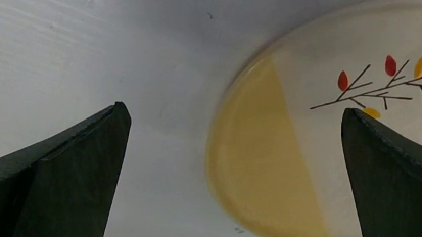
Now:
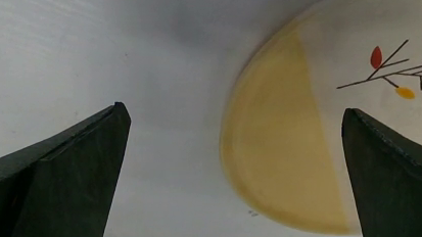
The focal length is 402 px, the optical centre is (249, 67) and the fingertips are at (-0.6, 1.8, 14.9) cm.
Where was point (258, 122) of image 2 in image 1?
[240, 139]
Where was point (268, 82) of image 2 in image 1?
[248, 102]
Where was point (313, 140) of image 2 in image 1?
[292, 157]
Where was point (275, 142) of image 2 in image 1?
[257, 159]
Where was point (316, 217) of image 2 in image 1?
[299, 232]
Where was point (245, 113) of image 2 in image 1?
[229, 131]
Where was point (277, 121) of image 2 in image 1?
[258, 138]
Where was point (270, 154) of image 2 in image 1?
[253, 170]
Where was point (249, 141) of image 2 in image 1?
[233, 157]
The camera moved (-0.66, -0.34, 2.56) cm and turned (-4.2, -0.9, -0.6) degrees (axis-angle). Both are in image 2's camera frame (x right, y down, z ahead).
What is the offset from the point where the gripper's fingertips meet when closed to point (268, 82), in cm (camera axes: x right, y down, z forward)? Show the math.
Same point in image 1: (248, 102)
Lens distortion: small
Corrected for the turn = (248, 102) rotated by (4.2, 0.9, 0.6) degrees = (254, 72)
Shift in x = 254 − 268 = -14 px
Pixels from centre = 254 − 249 = 5 px
Depth = (focal length × move right − pixels from centre × move ahead) ÷ shift = (402 × (-0.66) − 5 × 2.56) ÷ (-14) = (-265.32 − 12.8) ÷ (-14) = -278.12 ÷ (-14) = 19.9 cm
Right of the camera = (x − centre x) × depth ÷ focal length = (268 − 249) × 19.9 ÷ 402 = 0.9 cm
Down from the camera = (y − centre y) × depth ÷ focal length = (82 − 67) × 19.9 ÷ 402 = 0.7 cm
From the fingertips = (right, down, depth) − fingertips = (0.9, 0.7, 19.9) − (-0.6, 1.8, 14.9) = (1.5, -1.1, 5.0) cm
Would the fingertips close on that exact spot? no
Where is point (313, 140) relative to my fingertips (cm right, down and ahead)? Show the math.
Same point in image 1: (292, 157)
Lens distortion: small
Corrected for the turn = (292, 157) rotated by (4.2, 0.9, 0.6) degrees = (297, 127)
Shift in x = 297 − 313 = -16 px
Pixels from centre = 297 − 249 = 48 px
Depth = (focal length × move right − pixels from centre × move ahead) ÷ shift = (402 × (-0.66) − 48 × 2.56) ÷ (-16) = (-265.32 − 122.88) ÷ (-16) = -388.2 ÷ (-16) = 24.3 cm
Right of the camera = (x − centre x) × depth ÷ focal length = (313 − 249) × 24.3 ÷ 402 = 3.9 cm
Down from the camera = (y − centre y) × depth ÷ focal length = (140 − 67) × 24.3 ÷ 402 = 4.4 cm
From the fingertips = (right, down, depth) − fingertips = (3.9, 4.4, 24.3) − (-0.6, 1.8, 14.9) = (4.5, 2.6, 9.4) cm
Would the fingertips close on that exact spot? no
